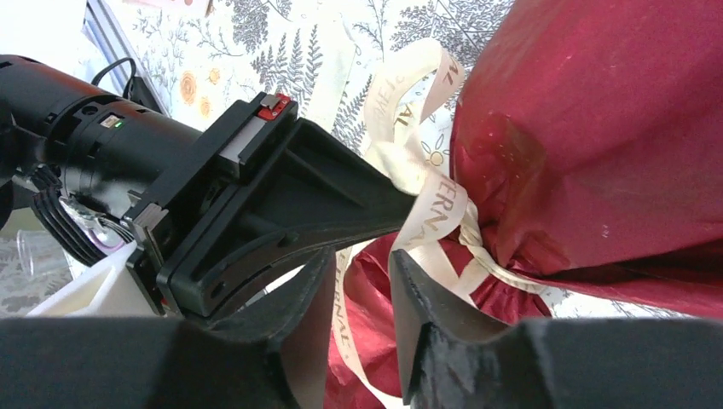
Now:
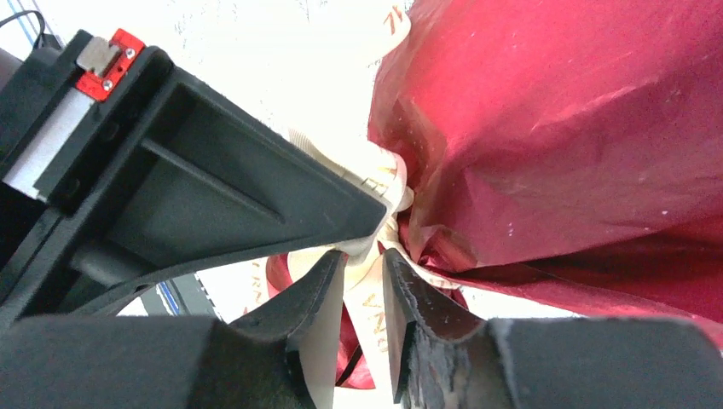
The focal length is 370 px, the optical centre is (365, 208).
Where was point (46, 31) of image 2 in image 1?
[136, 74]
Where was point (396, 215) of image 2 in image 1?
[479, 224]
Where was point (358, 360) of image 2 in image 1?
hidden
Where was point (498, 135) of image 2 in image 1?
[597, 144]
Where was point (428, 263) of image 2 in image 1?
[514, 267]
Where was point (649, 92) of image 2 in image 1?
out of view
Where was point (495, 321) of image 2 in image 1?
on the gripper
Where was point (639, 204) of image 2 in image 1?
out of view
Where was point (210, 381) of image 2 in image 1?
on the gripper
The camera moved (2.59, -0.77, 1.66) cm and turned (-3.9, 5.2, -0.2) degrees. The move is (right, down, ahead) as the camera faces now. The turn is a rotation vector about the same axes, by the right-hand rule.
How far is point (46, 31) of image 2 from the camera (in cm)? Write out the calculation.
Match in image 1: (136, 74)
Lens distortion: small
With the camera's turn undone = (136, 74) rotated by (3.9, -5.2, 0.2) degrees = (79, 34)
Shift in x = 79 − 46 = 33 px
Pixels from centre = 79 − 365 = -286 px
Depth = (focal length × move right − pixels from centre × move ahead) / shift = (370 × 2.59 − (-286) × 1.66) / 33 = (958.3 − (-474.76)) / 33 = 1433.06 / 33 = 43.4 cm
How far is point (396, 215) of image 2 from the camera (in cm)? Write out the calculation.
Match in image 1: (479, 224)
Lens distortion: small
With the camera's turn undone = (479, 224) rotated by (3.9, -5.2, 0.2) degrees = (443, 199)
Shift in x = 443 − 396 = 47 px
Pixels from centre = 443 − 365 = 78 px
Depth = (focal length × move right − pixels from centre × move ahead) / shift = (370 × 2.59 − 78 × 1.66) / 47 = (958.3 − 129.48) / 47 = 828.82 / 47 = 17.6 cm
